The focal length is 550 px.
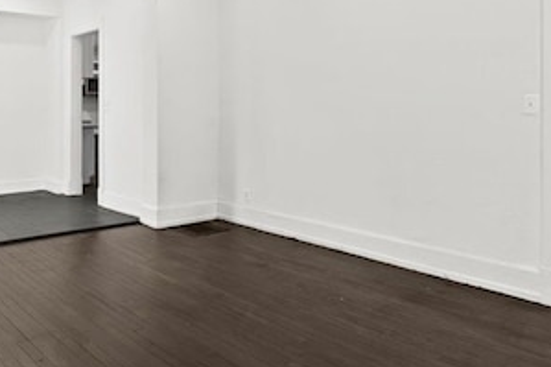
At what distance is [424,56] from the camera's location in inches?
163

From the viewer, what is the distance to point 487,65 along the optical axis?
380 centimetres

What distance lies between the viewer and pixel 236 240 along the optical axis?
5200 mm

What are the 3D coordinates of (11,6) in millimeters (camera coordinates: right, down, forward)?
(-3481, -2331, 6746)

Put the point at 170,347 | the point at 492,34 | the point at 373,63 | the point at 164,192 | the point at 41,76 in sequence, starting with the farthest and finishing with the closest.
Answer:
the point at 41,76
the point at 164,192
the point at 373,63
the point at 492,34
the point at 170,347

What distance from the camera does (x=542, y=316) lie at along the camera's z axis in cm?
350

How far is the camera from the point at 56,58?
750cm

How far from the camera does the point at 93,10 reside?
263 inches

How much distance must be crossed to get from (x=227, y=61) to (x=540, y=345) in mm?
3966

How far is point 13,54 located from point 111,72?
1.95 m

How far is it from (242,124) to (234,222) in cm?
104

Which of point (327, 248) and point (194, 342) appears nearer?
point (194, 342)

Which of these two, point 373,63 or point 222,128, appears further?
point 222,128

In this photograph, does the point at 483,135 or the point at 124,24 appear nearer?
the point at 483,135

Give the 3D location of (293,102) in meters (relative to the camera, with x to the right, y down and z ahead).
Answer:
(0.17, -0.79, 5.17)

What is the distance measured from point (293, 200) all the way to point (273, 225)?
0.37m

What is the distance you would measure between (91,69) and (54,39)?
3.84 feet

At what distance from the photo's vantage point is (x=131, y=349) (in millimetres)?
2949

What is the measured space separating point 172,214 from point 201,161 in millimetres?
657

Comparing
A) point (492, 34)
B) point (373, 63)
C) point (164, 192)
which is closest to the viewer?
point (492, 34)

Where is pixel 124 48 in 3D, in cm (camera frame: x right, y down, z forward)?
(-178, -159, 617)

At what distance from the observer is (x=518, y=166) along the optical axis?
3.74 m

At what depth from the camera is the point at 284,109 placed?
5.28 m
